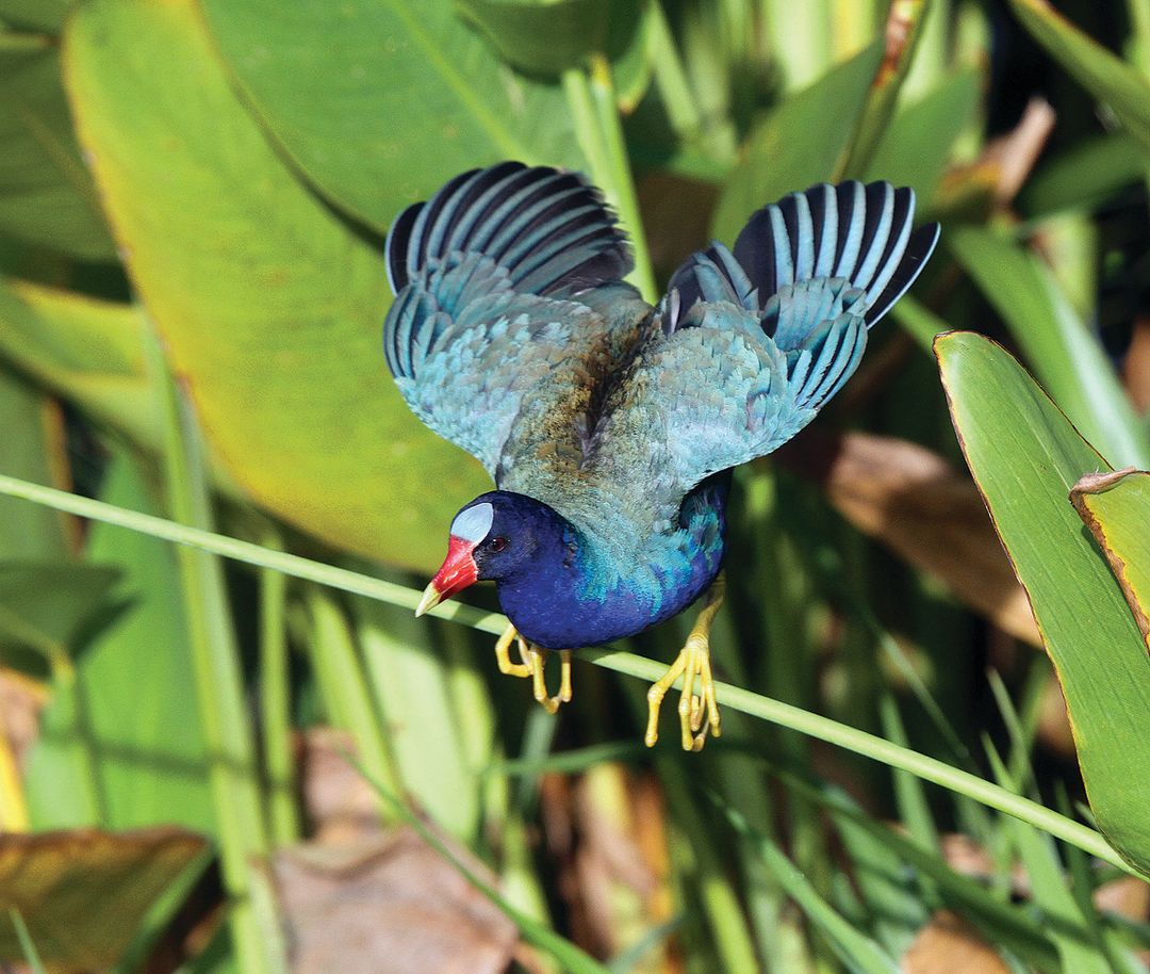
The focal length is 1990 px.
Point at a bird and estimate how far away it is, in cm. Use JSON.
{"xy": [622, 391], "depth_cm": 95.7}
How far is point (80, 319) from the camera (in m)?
1.178
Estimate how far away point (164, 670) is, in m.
1.274
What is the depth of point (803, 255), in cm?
94.7
